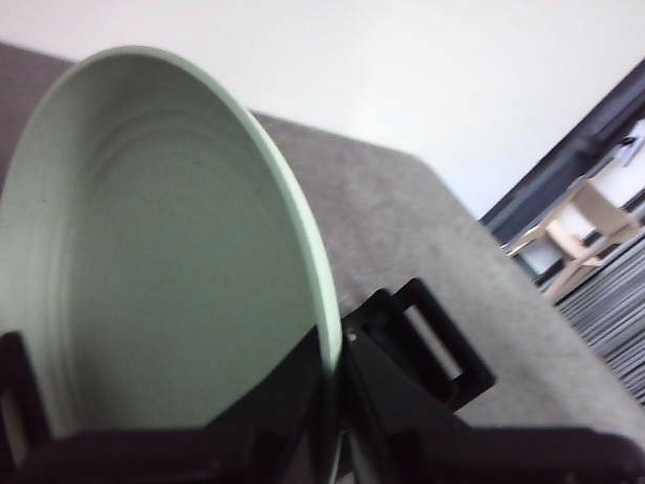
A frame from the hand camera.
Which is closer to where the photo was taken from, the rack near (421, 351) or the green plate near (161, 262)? The green plate
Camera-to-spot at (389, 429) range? About 3 in
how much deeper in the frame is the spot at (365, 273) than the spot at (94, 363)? About 14 in
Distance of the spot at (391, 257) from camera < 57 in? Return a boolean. True
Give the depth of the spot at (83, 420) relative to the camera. About 9 in
